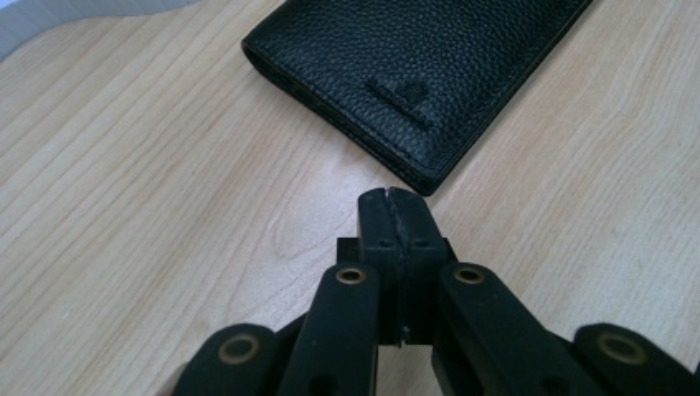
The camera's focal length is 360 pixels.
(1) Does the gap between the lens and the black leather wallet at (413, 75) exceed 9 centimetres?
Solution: Yes.
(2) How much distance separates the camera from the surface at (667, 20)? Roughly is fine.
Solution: 15 centimetres.
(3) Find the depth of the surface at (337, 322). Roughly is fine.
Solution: 6 centimetres.
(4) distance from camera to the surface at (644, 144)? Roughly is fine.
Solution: 13 centimetres.
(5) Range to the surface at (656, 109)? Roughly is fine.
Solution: 14 centimetres.
